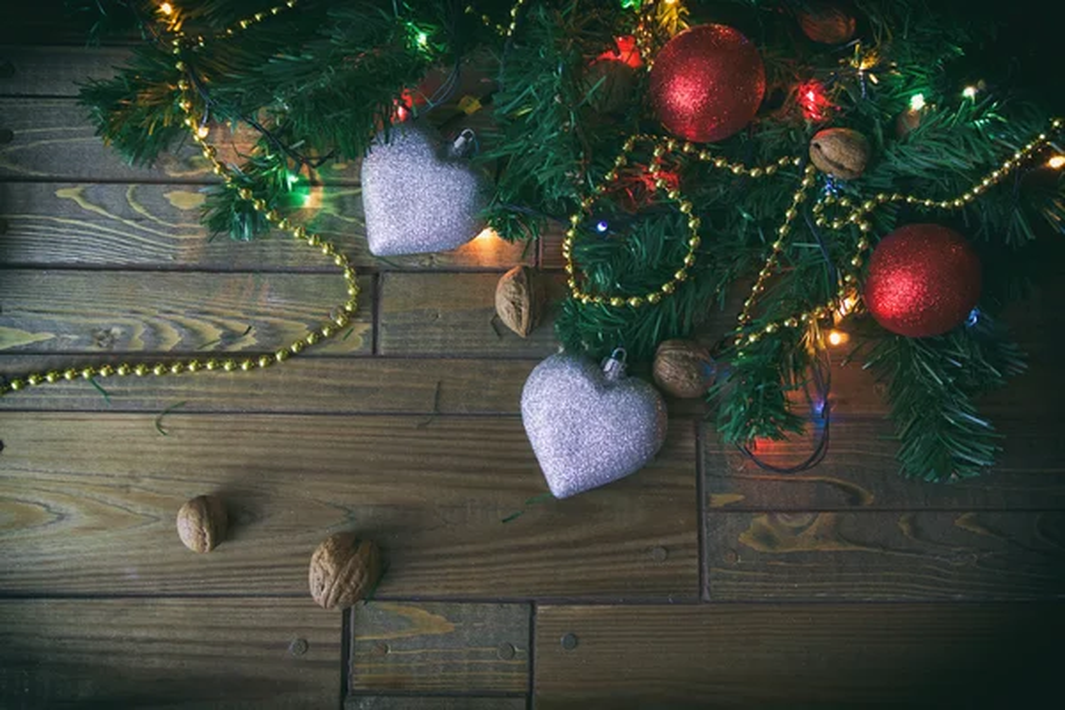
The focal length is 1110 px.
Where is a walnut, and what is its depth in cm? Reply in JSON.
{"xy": [343, 570], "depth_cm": 56.2}
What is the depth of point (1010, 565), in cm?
59.8
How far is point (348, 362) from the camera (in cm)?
59.8
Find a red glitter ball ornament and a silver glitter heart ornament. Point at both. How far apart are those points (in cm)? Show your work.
Red glitter ball ornament: at (707, 84), depth ≈ 51.1 cm
Silver glitter heart ornament: at (590, 421), depth ≈ 56.0 cm
Offset in the image plane ≈ 16.6 cm
Depth offset = 56.0 - 51.1 = 4.9 cm
Total distance = √(offset in the image plane² + depth offset²) = √(16.6² + 4.9²) = 17.3 cm
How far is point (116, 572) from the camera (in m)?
0.583
